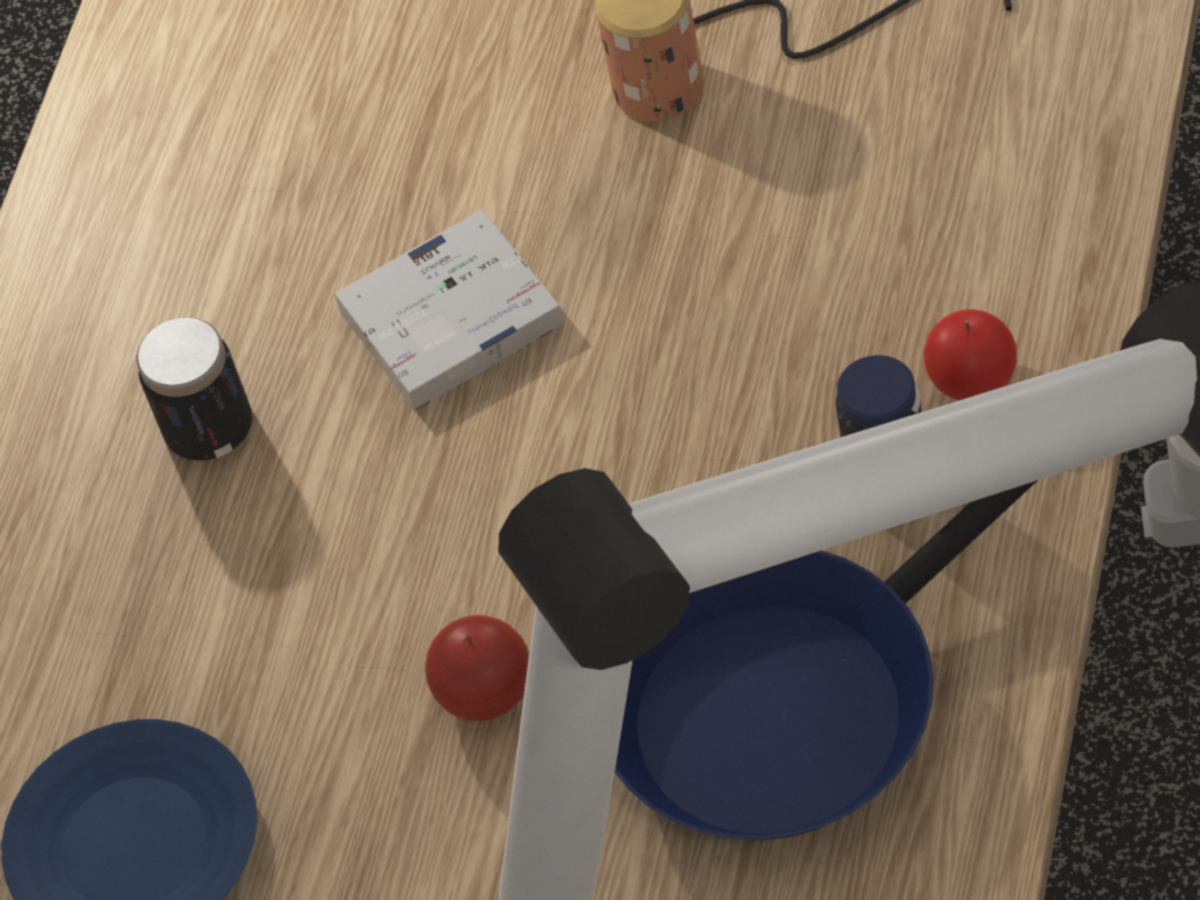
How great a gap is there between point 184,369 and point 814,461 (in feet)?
2.584

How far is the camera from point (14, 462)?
9.229ft

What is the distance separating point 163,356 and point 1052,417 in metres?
0.852

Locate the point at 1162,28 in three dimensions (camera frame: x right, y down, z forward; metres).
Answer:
(0.446, -0.334, 2.899)

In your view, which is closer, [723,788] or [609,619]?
[609,619]

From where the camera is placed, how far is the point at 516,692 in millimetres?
2586

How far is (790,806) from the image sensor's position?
2543 millimetres

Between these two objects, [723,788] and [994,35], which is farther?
[994,35]

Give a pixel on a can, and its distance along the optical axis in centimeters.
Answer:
[651, 56], 284.8 centimeters

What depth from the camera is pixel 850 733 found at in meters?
2.569

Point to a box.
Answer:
[449,309]

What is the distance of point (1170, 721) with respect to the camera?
10.835ft

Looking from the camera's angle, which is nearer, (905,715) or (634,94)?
(905,715)

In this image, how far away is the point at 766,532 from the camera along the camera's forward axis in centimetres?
203.4

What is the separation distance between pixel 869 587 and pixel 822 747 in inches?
4.74

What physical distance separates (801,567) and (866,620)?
60mm

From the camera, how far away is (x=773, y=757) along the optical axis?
2.567 metres

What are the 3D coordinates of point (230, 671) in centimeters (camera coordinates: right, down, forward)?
(-27.1, 16.2, 267.6)

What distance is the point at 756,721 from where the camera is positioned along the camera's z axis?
8.482 ft
